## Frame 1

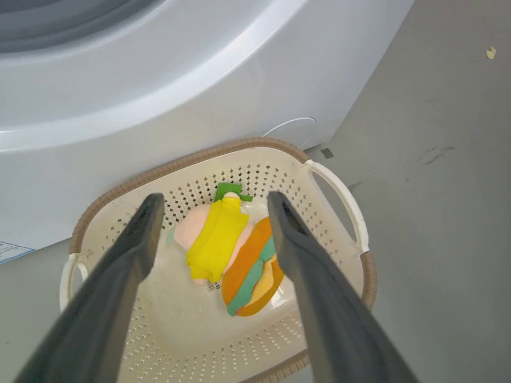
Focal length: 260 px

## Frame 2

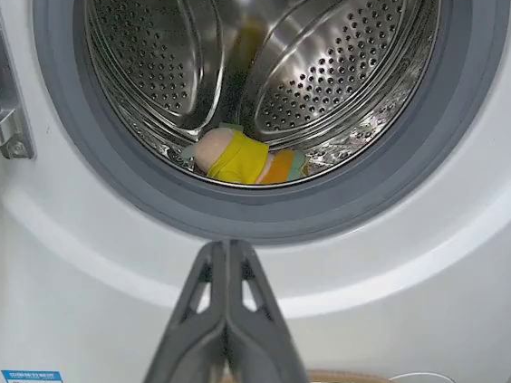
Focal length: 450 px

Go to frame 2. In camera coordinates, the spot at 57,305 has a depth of 430mm.
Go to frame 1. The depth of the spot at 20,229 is 297mm.
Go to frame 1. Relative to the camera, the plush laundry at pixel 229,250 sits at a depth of 343mm.
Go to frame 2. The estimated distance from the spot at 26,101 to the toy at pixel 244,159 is 274mm.
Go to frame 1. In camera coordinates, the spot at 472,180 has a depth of 510mm.
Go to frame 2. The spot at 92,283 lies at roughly 417mm from the camera.
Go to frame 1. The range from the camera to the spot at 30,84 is 173mm.
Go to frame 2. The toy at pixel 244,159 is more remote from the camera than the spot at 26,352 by 97mm.
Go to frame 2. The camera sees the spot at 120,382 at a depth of 498mm.
